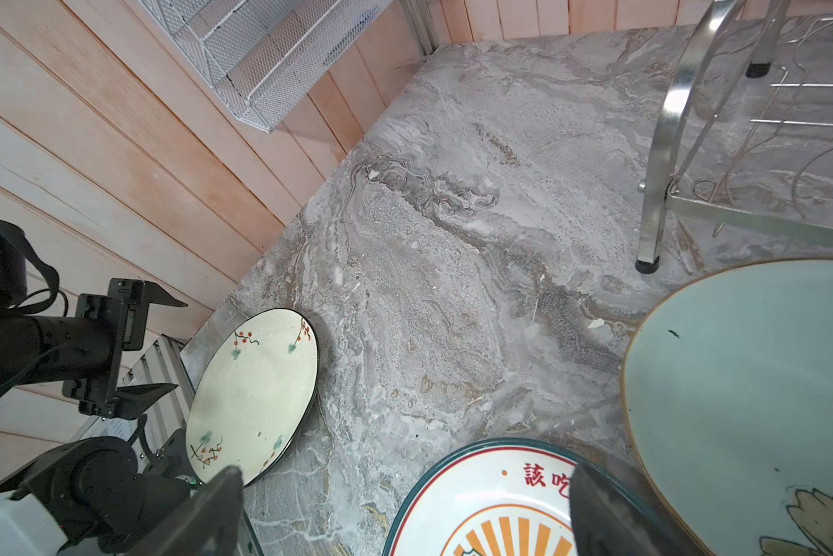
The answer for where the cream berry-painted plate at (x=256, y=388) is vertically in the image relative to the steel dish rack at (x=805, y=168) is down.
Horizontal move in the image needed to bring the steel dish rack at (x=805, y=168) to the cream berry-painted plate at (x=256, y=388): left.
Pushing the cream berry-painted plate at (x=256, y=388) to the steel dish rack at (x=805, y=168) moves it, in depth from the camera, closer
